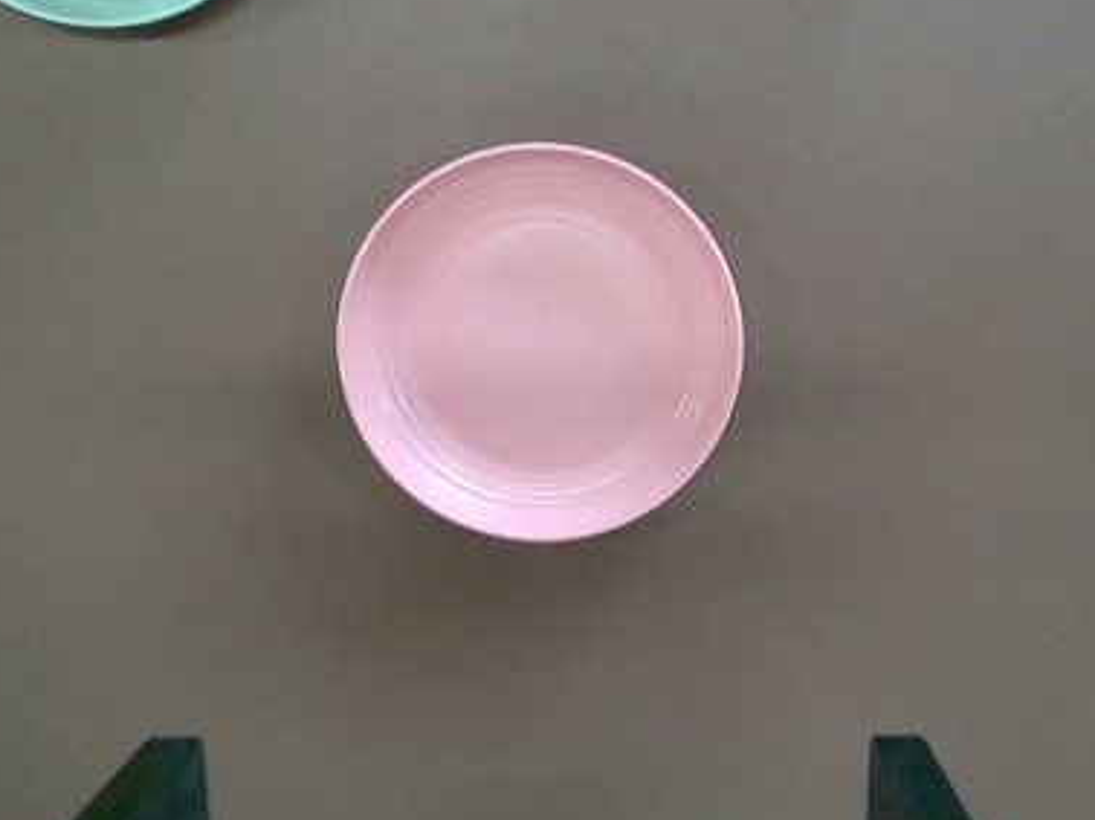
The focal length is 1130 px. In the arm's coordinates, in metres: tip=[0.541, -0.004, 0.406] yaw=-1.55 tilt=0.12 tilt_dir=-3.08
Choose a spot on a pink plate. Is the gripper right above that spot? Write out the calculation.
Pink plate: pixel (540, 325)
Going straight down, the gripper lands at: (587, 296)
Error right in the image ≈ -0.024 m
Error up in the image ≈ -0.015 m
Image right, in the arm's axes = (cos(yaw), sin(yaw)) = (cos(-1.55), sin(-1.55)) = (0.021, -1.000)
Image up, in the arm's axes = (-sin(yaw), cos(yaw)) = (1.000, 0.021)
Move = error right * image right + error up * image up = -0.024 * (0.021, -1.000) + (-0.015) * (1.000, 0.021) = (-0.016, 0.024) m
New position = tip + move = (0.541, -0.004) + (-0.016, 0.024) = (0.525, 0.020) m
Length of the move = sqrt((-0.016)^2 + 0.024^2) = 0.029 m
Lined up (within 0.02 m)? 0.029 >= 0.02, so no
